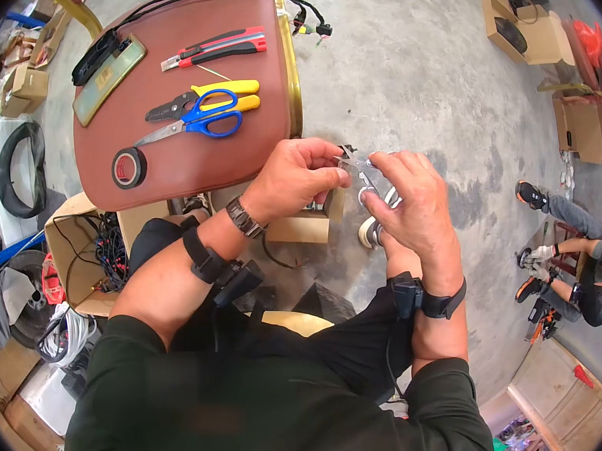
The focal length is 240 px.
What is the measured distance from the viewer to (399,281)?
29.4cm

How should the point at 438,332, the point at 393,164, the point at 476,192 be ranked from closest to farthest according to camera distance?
the point at 393,164
the point at 438,332
the point at 476,192

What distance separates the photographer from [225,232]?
249mm

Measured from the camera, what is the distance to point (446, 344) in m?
0.265

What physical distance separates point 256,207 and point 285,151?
0.069 meters

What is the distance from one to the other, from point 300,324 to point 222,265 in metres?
0.389

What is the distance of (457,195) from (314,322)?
0.718m

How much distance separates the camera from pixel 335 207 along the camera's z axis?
0.787 meters

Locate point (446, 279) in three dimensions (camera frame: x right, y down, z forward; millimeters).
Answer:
(182, 67, 253)

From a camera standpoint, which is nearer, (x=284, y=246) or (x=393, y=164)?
(x=393, y=164)

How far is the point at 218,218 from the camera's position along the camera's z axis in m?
0.256

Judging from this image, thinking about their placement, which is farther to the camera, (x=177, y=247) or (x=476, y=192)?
(x=476, y=192)

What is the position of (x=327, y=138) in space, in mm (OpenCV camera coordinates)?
(84, -276, 726)

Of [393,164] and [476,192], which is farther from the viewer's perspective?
[476,192]

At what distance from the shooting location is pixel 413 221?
24.2cm

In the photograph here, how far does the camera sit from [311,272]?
2.722ft

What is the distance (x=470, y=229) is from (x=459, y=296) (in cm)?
77.3

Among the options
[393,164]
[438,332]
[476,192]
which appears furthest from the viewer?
[476,192]

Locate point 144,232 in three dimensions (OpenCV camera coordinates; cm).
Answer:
(-25.4, 1.1, 33.0)

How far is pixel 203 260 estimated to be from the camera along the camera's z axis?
24.7 cm

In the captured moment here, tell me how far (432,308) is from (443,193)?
152mm

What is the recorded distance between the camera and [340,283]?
2.788 ft

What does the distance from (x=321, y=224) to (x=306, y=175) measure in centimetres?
44.8
